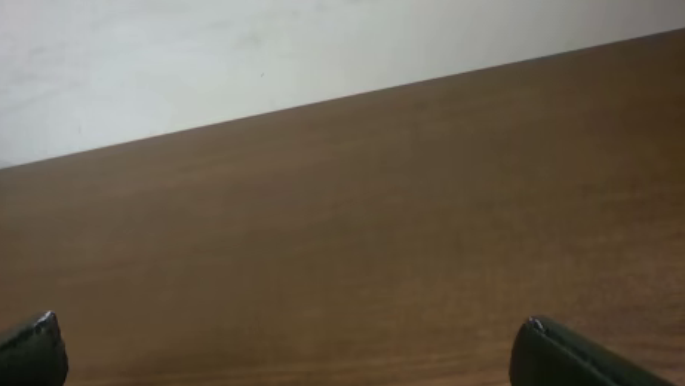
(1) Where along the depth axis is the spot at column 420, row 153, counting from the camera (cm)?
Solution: Approximately 47.8 centimeters
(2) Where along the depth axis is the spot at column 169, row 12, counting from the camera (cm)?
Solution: Approximately 55.1 centimeters
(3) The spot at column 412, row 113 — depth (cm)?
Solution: Approximately 55.2 centimeters
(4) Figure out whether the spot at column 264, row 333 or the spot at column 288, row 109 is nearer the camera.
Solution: The spot at column 264, row 333
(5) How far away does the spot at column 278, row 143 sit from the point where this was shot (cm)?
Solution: Approximately 54.9 centimeters
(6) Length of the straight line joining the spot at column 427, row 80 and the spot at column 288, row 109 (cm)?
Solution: Approximately 18.2 centimeters
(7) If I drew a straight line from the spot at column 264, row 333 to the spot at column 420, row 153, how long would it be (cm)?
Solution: Approximately 24.0 centimeters
